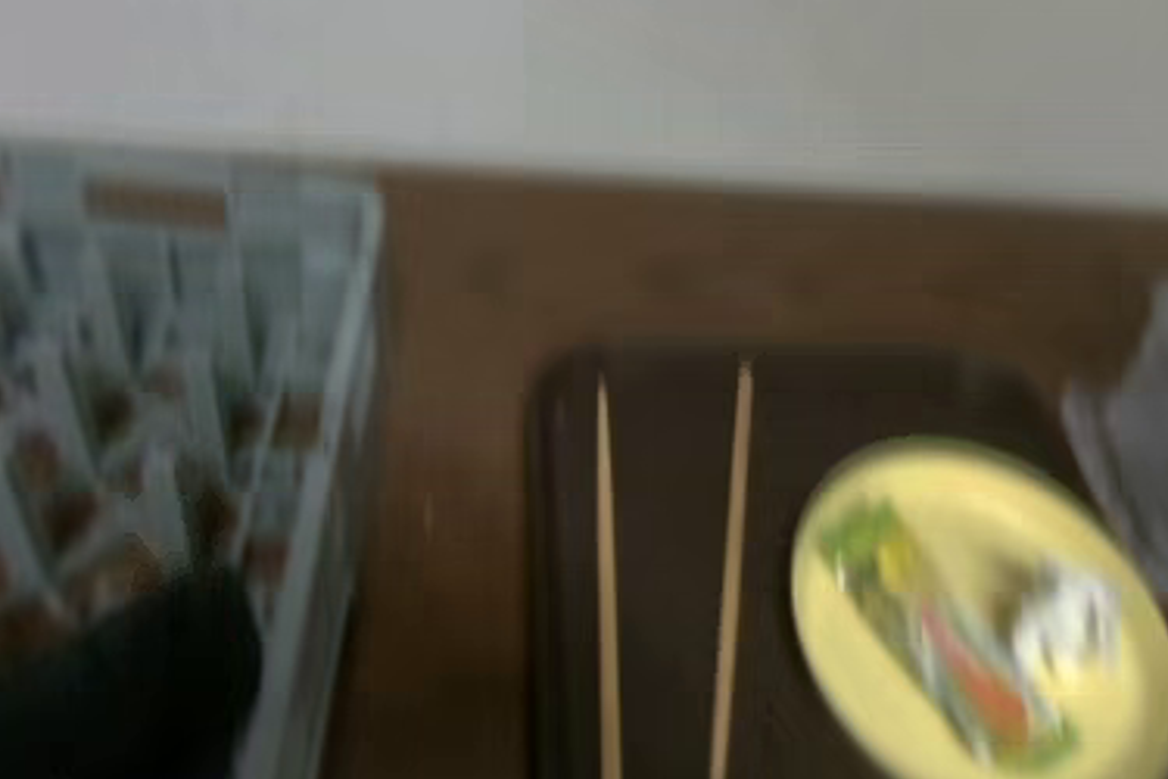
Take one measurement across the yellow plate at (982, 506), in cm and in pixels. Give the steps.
Physical span ≈ 17.8 cm
Opposite edges: (798, 626), (1163, 626)
Span in the image = 1163 − 798 = 365 px
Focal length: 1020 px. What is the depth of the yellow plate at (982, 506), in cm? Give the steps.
Depth = focal length × physical span / span in the image = 1020 × 17.8 / 365 = 49.7 cm
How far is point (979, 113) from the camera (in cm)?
71.7
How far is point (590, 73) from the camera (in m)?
0.637
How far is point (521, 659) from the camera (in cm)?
42.3
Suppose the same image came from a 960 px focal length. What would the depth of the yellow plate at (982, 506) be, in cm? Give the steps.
Depth = focal length × physical span / span in the image = 960 × 17.8 / 365 = 46.8 cm
